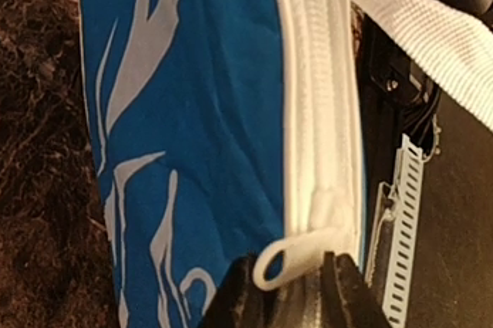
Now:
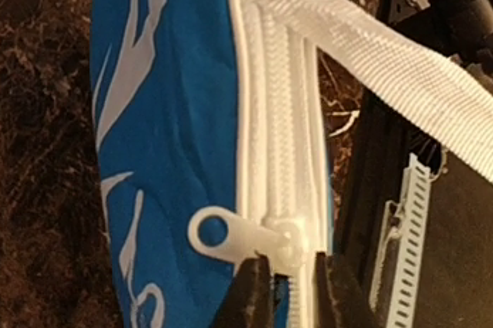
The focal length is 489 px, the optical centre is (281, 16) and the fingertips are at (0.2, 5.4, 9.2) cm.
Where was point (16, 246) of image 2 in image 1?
[1, 236]
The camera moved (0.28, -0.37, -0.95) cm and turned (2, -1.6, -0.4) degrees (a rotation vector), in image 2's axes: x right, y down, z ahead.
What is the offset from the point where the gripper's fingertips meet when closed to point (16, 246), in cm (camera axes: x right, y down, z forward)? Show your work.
In image 1: (1, 236)
Lens distortion: too large to triangulate
Estimated depth ≈ 21.4 cm
Right of the camera ≈ -14.2 cm
Down from the camera ≈ 12.3 cm
From the fingertips = (right, down, depth) − fingertips = (-14.2, 12.3, 21.4) − (0.2, 5.4, 9.2) = (-14.4, 6.9, 12.2) cm
Would closing now pinch that exact spot? no
